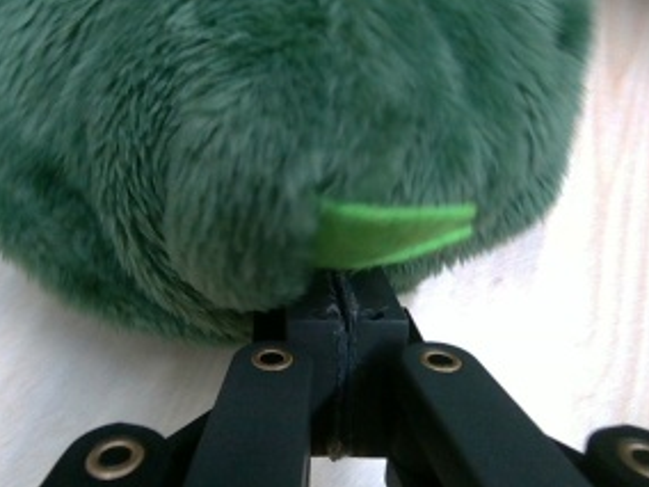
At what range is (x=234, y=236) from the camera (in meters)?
0.069

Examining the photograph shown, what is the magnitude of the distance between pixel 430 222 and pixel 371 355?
0.074ft

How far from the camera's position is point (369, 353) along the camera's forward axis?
7.9 centimetres

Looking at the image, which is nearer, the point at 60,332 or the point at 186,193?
the point at 186,193

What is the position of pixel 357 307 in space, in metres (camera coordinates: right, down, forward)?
(0.005, 0.010, 0.080)

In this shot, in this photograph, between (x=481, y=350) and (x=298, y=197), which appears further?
(x=481, y=350)

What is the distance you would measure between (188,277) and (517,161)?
0.065m

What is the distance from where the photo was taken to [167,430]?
4.13 inches

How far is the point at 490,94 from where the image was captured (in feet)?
0.306

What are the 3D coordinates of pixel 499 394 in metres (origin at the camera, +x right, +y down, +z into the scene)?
(0.023, 0.020, 0.067)

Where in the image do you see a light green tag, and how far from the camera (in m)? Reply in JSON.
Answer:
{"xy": [391, 227], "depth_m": 0.075}

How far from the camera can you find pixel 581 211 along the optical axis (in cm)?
15.6

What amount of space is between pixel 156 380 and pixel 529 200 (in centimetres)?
8.5

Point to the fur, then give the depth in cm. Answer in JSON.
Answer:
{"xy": [231, 122], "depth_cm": 6.5}

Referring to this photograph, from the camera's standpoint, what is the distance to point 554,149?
0.328ft

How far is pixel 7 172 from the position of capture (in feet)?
0.239

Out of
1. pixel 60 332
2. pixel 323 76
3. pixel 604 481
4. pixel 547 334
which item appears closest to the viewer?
pixel 604 481

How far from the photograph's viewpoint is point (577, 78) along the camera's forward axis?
0.093 metres

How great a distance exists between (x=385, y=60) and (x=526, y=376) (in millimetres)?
87
